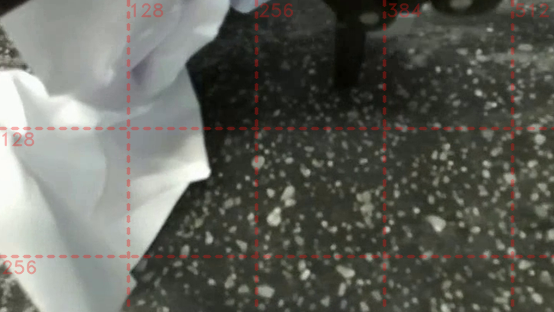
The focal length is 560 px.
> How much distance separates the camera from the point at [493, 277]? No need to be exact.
Roughly 12 centimetres.
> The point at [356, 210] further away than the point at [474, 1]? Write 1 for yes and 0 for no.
1
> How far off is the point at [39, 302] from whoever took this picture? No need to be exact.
Roughly 13 centimetres.
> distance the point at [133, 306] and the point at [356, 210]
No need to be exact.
Roughly 6 centimetres.
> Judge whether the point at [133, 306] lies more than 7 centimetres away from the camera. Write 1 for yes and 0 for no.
1
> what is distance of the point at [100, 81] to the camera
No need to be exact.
Roughly 13 centimetres.
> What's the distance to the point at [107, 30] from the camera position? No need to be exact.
Roughly 12 centimetres.
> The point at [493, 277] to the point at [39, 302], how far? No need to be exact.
Roughly 10 centimetres.
